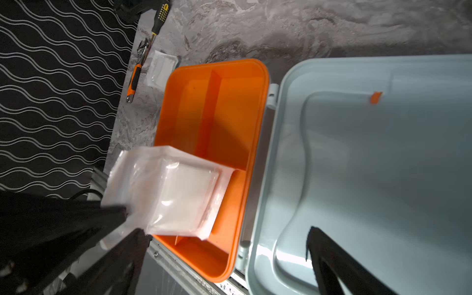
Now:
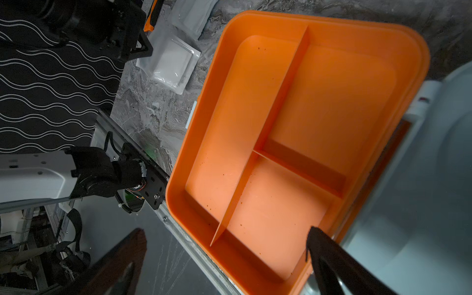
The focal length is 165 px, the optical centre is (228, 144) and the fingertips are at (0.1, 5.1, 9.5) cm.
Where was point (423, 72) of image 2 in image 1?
[267, 80]
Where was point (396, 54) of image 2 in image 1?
[258, 74]
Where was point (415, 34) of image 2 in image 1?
[258, 62]
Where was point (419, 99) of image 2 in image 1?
[269, 95]
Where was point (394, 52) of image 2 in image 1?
[257, 73]
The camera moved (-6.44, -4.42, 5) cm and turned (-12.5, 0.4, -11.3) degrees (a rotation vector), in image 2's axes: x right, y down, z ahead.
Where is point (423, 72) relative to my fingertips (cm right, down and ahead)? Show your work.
In image 1: (267, 80)
Lens distortion: small
With the camera's turn undone = (267, 80) rotated by (12.5, -0.4, 11.3) degrees = (287, 45)
Disparity in x = 287 − 423 = -136 px
Pixels from centre = 287 − 228 = 59 px
Depth = (focal length × move right − pixels from centre × move ahead) ÷ disparity = (165 × (-6.44) − 59 × 5) ÷ (-136) = (-1062.6 − 295) ÷ (-136) = -1357.6 ÷ (-136) = 10.0 cm
Right of the camera ≈ 11.8 cm
Down from the camera ≈ -4.1 cm
Offset = (right, down, depth) − fingertips = (11.8, -4.1, 10.0) − (0.1, 5.1, 9.5) = (11.7, -9.2, 0.5) cm
Would closing now pinch that exact spot? no
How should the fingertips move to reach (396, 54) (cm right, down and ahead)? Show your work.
In image 1: (258, 74)
Lens distortion: small
With the camera's turn undone = (258, 74) rotated by (12.5, -0.4, 11.3) degrees = (279, 35)
Disparity in x = 279 − 396 = -117 px
Pixels from centre = 279 − 228 = 51 px
Depth = (focal length × move right − pixels from centre × move ahead) ÷ disparity = (165 × (-6.44) − 51 × 5) ÷ (-117) = (-1062.6 − 255) ÷ (-117) = -1317.6 ÷ (-117) = 11.3 cm
Right of the camera ≈ 11.6 cm
Down from the camera ≈ -5.7 cm
Offset = (right, down, depth) − fingertips = (11.6, -5.7, 11.3) − (0.1, 5.1, 9.5) = (11.5, -10.8, 1.8) cm
Would closing now pinch that exact spot? no
